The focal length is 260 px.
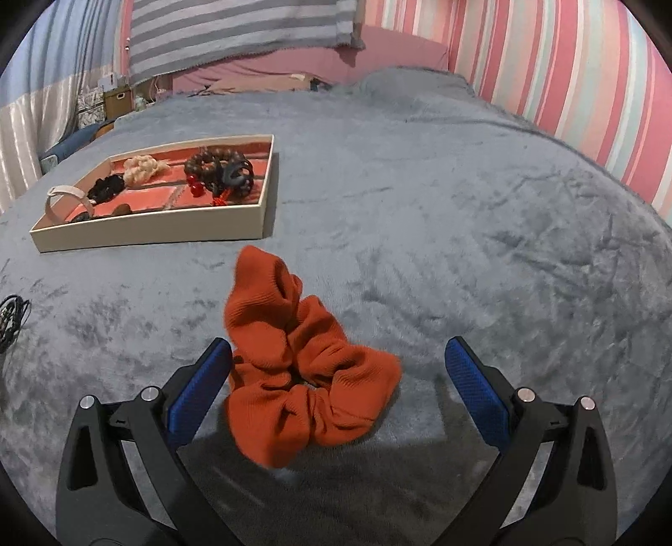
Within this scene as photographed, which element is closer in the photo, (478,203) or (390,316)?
(390,316)

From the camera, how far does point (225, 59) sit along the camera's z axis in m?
1.209

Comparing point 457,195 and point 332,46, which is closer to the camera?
point 457,195

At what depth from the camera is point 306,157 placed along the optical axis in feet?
1.255

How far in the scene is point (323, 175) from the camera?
0.331 metres

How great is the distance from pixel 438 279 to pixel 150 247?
0.823 feet

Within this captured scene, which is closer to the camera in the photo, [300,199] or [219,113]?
[300,199]

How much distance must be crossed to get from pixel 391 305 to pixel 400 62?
1.867m

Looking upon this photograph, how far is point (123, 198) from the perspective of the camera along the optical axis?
0.843 feet

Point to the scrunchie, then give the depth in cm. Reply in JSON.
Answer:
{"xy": [294, 370], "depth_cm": 11.5}

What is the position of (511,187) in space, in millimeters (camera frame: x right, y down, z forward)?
(224, -102, 267)

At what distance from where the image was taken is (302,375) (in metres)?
0.112

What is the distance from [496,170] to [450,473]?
361 mm

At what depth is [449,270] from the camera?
0.197 meters

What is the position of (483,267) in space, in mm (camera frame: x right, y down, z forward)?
(125, 0, 197)

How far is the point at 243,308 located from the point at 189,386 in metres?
0.039

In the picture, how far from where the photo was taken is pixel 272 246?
210 millimetres

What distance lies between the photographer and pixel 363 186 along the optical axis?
0.305 meters
